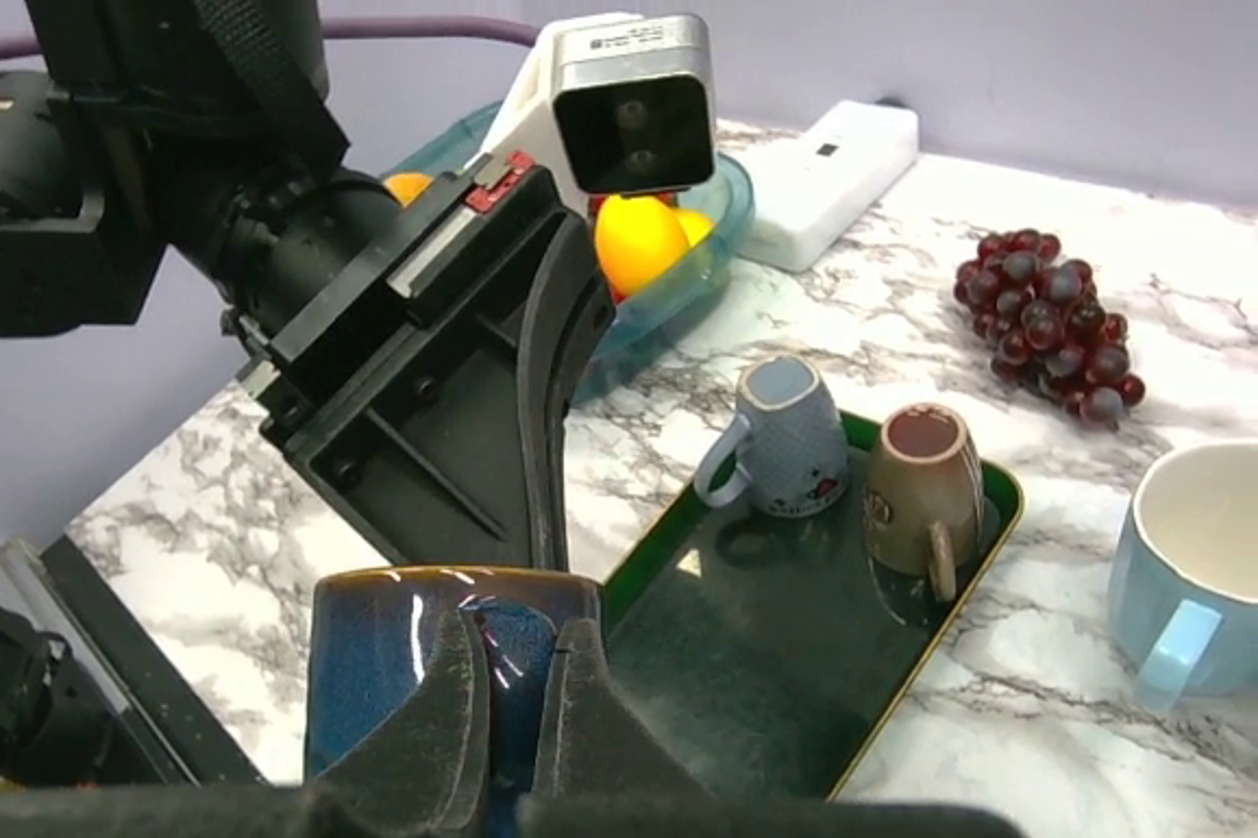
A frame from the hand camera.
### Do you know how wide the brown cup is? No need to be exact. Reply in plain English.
Roughly 0.06m.

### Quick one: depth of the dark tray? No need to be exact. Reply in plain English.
Somewhere near 0.49m.

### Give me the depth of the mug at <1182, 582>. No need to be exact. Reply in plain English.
Its depth is about 0.34m.

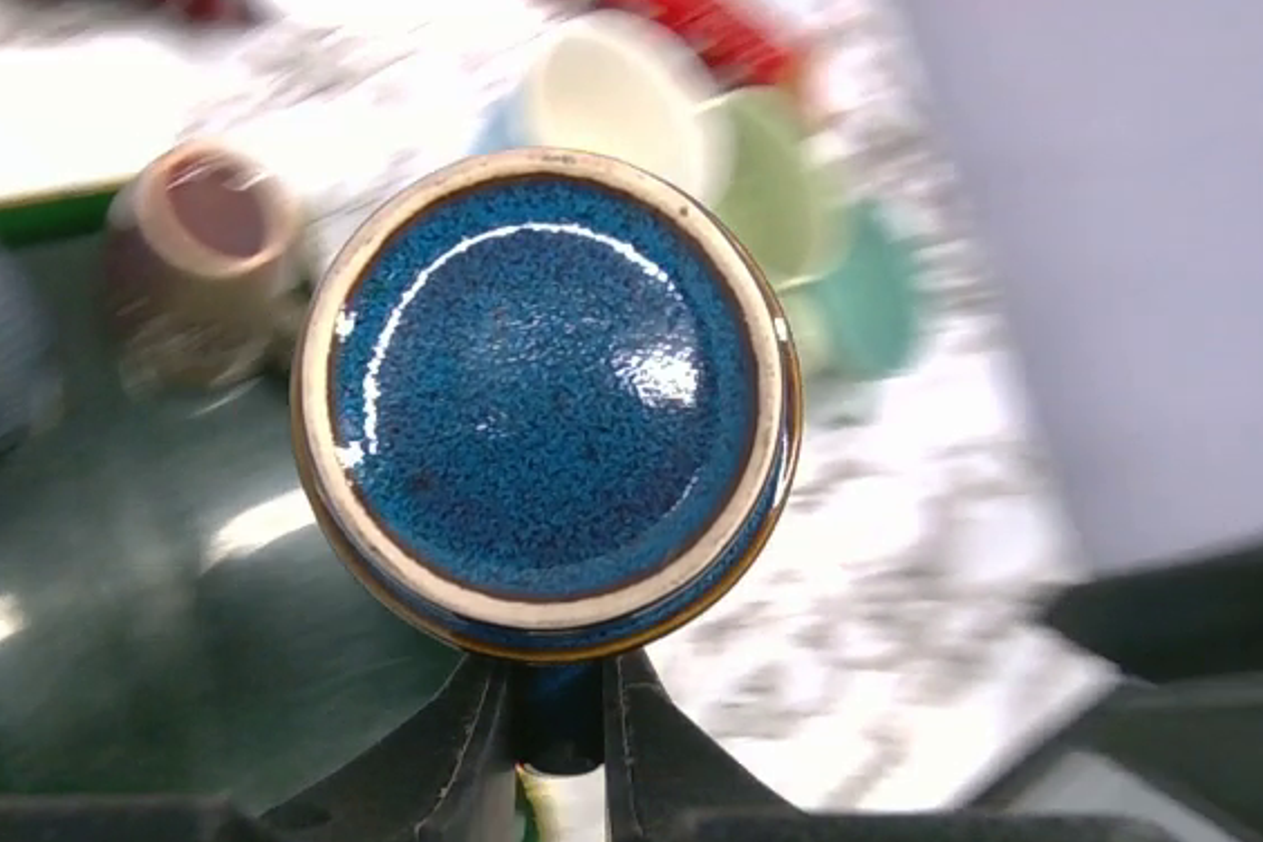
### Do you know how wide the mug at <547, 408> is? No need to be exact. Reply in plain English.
Roughly 0.06m.

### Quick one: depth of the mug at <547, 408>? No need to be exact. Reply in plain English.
Somewhere near 0.10m.

